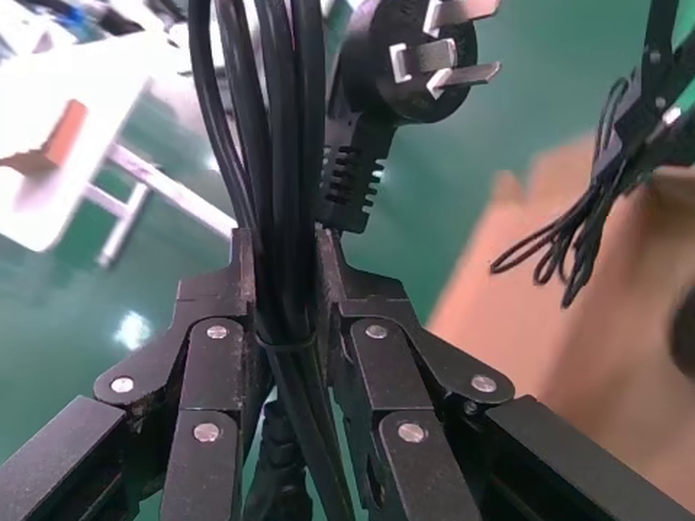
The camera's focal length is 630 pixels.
Can you see whether the surface at column 653, row 453 or the surface at column 627, row 15 is farther from the camera?
A: the surface at column 627, row 15
B: the surface at column 653, row 453
A: the surface at column 627, row 15
Tell me how far into the scene the surface at column 671, row 459 sits, measured from the camera.
A: 0.80 m
B: 0.46 m
B: 0.46 m
In this image, is the surface at column 134, row 170 over 0.69 m away from the camera?
A: No
B: Yes
B: Yes
What's the camera's distance to the surface at column 658, row 414?
A: 1.46 m
B: 0.48 m
C: 0.84 m
B: 0.48 m
Range to the surface at column 125, row 100?
A: 1.34 m
B: 2.35 m
A: 1.34 m
What is the direct line distance between the surface at column 671, row 459 and the surface at column 134, row 170?
A: 1.30 m
B: 0.61 m
C: 2.77 m
A: 1.30 m
please estimate depth for the surface at column 18, row 199
A: 1.44 m
B: 0.69 m
C: 0.16 m
D: 0.33 m
A: 1.44 m
Give an estimate of the distance between the surface at column 18, row 199 and the surface at column 627, row 15.
A: 1.53 m
B: 0.78 m
C: 3.01 m
A: 1.53 m
